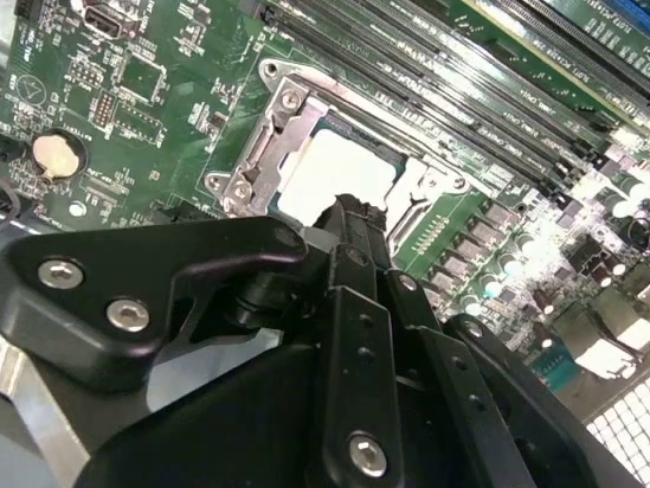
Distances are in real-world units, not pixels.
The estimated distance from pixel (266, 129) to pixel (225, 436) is 0.150 m.
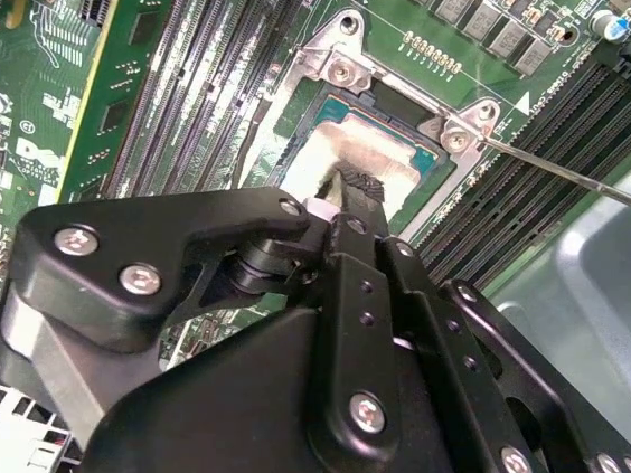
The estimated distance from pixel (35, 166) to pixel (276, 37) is 0.106 m.
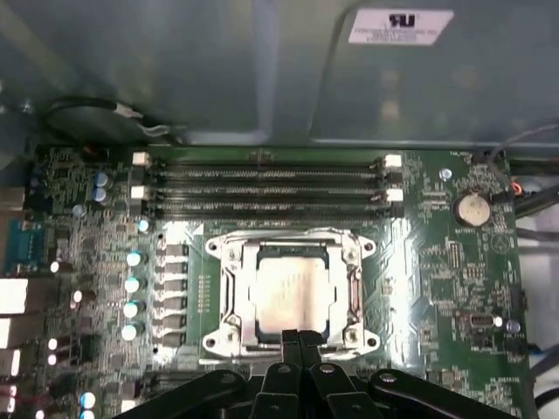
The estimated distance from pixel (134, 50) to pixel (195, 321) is 0.145 m.
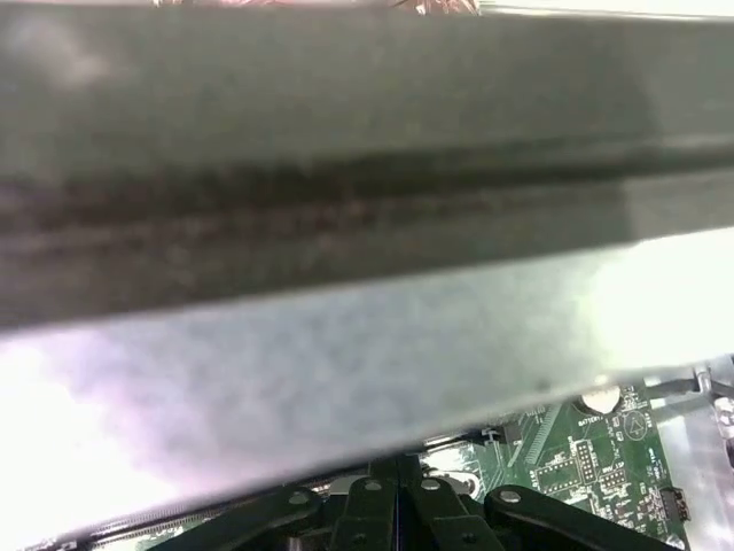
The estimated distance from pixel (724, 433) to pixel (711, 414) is 0.010 m.
